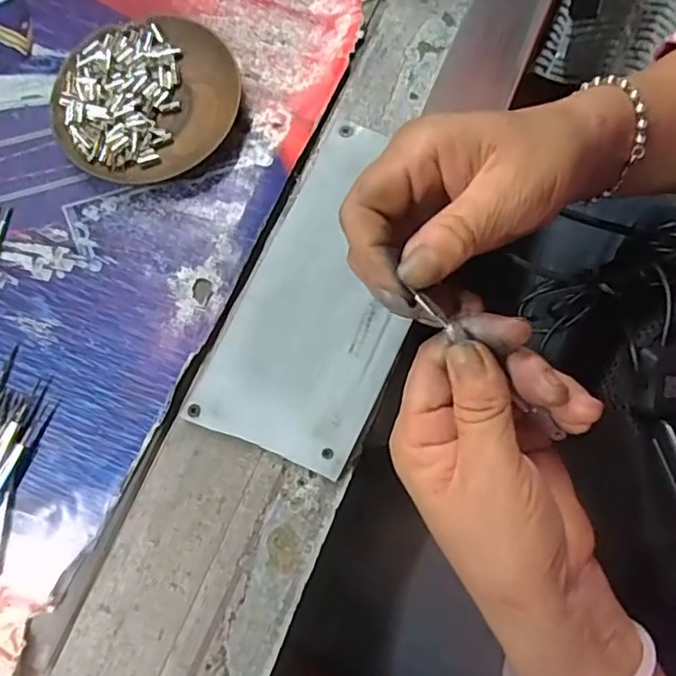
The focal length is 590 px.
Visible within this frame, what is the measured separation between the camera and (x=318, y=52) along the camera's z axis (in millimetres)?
383

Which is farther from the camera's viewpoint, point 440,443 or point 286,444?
point 286,444

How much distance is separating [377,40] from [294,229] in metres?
0.144

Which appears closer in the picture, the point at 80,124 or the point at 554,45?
the point at 80,124

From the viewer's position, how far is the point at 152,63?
1.235 ft

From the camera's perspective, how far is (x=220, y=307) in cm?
34.6

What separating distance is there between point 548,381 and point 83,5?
39.4cm

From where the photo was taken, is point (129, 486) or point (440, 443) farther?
point (129, 486)

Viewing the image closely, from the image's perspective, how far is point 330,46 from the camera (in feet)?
1.255

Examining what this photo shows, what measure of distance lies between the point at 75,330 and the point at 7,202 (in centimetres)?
9.6

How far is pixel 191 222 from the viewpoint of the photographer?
1.186ft

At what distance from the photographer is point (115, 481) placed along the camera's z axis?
32.9 cm

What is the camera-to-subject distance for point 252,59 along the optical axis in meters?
0.385

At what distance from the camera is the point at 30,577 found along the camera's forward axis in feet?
1.045

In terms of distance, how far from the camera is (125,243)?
14.26 inches

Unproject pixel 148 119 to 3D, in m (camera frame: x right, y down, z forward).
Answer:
(-0.118, -0.135, 0.369)

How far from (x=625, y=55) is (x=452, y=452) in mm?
992

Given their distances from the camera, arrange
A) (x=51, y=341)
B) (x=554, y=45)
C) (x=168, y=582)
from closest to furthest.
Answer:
(x=168, y=582) → (x=51, y=341) → (x=554, y=45)

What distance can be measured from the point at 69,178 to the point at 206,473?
0.202 metres

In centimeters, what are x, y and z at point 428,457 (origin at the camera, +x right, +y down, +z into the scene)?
(3.6, 4.8, 23.6)

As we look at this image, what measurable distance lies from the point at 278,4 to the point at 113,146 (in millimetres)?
147

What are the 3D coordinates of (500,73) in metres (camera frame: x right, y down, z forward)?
(0.108, -0.176, 0.387)

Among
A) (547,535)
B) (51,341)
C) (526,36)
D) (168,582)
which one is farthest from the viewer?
(526,36)
